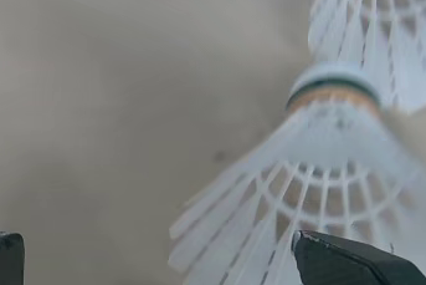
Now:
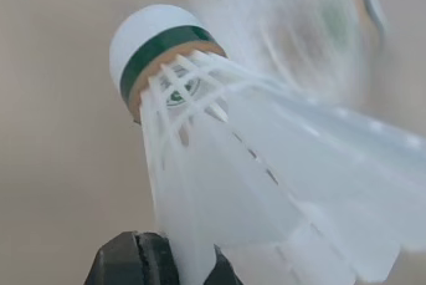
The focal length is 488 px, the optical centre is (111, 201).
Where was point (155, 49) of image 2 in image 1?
moved
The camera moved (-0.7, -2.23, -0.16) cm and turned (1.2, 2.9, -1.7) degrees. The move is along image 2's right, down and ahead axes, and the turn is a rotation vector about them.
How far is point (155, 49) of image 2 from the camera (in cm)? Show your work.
In image 1: it moved, so can't triangulate
Estimated depth ≈ 10.6 cm
